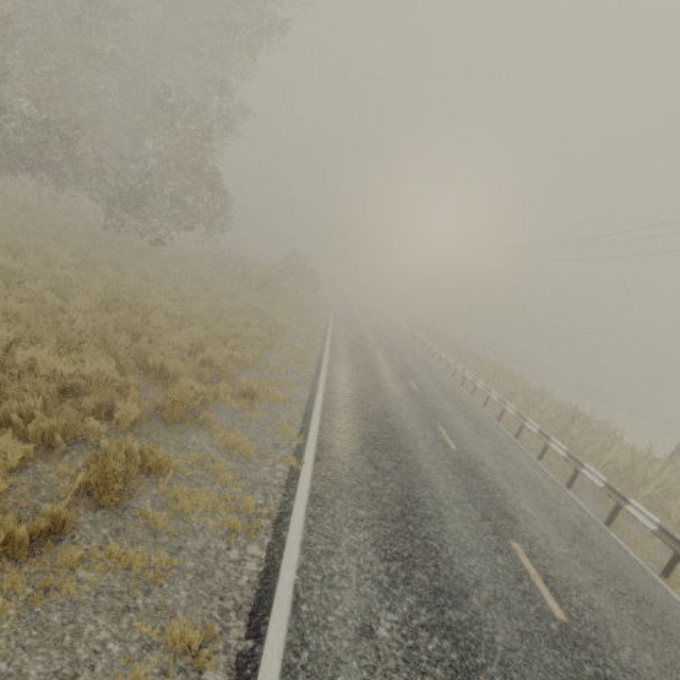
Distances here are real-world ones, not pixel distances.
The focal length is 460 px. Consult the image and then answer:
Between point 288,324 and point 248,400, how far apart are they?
12396 millimetres

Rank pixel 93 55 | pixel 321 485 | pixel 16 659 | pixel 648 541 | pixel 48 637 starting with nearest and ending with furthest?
pixel 16 659 < pixel 48 637 < pixel 321 485 < pixel 648 541 < pixel 93 55

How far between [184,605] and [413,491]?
16.4ft

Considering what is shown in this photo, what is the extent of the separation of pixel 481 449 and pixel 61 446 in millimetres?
10768

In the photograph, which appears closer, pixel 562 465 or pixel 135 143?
pixel 562 465

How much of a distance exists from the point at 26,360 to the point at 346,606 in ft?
19.2

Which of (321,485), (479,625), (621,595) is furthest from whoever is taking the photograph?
(621,595)

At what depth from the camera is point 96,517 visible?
454cm

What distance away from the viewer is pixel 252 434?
8.25 m

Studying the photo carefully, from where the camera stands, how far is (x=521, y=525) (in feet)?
28.5

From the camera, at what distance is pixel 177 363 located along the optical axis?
8802 millimetres

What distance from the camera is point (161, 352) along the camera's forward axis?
30.9 feet

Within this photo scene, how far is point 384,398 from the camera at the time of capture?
14.2m

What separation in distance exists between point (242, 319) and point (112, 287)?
4.58 metres

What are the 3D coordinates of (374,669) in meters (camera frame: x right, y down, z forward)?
(0.29, 2.93, 3.98)

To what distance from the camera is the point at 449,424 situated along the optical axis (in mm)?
14341

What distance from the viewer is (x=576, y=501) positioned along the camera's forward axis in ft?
40.6

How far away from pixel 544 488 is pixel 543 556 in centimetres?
467

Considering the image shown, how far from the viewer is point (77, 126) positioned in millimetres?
19389

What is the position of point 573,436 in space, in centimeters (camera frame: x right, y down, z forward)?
(846, 362, 1774)

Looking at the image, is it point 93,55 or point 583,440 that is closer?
point 583,440

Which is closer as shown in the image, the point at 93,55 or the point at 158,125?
the point at 93,55

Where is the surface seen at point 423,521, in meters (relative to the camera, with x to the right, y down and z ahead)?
(1.26, 2.84, 7.17)
